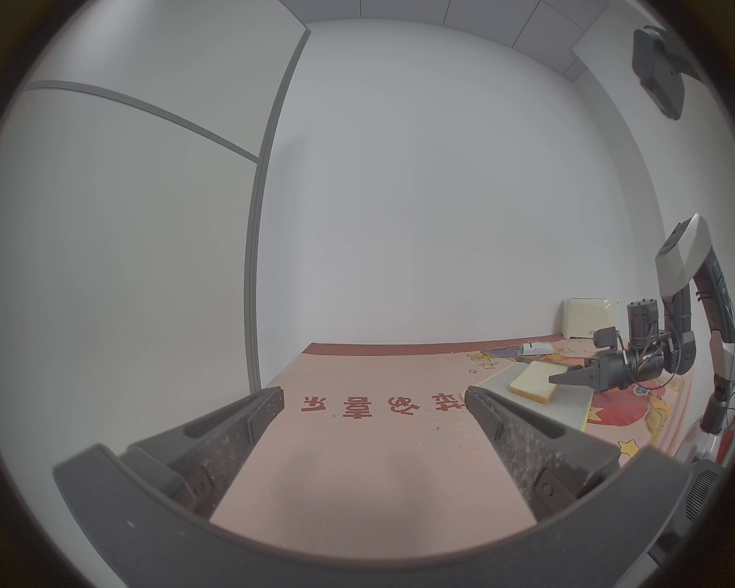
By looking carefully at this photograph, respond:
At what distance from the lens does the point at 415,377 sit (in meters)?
0.390

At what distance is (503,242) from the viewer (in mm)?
662

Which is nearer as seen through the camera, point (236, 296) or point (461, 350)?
point (236, 296)

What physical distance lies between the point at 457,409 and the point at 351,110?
1042mm

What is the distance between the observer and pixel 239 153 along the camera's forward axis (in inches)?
10.05

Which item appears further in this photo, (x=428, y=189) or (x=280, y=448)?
(x=428, y=189)

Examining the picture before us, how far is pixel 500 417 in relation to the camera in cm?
6.5

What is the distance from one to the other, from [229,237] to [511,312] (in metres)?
0.873

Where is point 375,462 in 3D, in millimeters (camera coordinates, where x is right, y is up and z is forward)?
(7, -175, 169)

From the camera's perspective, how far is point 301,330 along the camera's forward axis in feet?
2.135

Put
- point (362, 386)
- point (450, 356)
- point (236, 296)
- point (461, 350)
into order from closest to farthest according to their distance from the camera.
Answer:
1. point (236, 296)
2. point (362, 386)
3. point (450, 356)
4. point (461, 350)

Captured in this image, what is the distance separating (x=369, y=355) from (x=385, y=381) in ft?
0.548

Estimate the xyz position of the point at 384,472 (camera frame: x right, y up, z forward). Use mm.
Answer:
(15, -176, 154)

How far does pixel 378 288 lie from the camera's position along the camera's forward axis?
2.146ft

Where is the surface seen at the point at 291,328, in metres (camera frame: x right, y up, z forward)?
(-0.266, -0.119, 0.650)

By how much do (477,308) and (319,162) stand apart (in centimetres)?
79.0

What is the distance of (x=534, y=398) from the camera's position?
0.807ft

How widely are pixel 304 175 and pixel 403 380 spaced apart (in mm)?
733

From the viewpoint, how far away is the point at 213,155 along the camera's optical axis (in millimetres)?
214

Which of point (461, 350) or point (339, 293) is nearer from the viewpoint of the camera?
point (461, 350)

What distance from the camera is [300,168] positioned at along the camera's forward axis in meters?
0.649

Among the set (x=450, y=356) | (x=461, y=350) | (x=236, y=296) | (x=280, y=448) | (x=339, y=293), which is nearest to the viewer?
(x=280, y=448)

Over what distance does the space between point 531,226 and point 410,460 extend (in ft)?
3.024
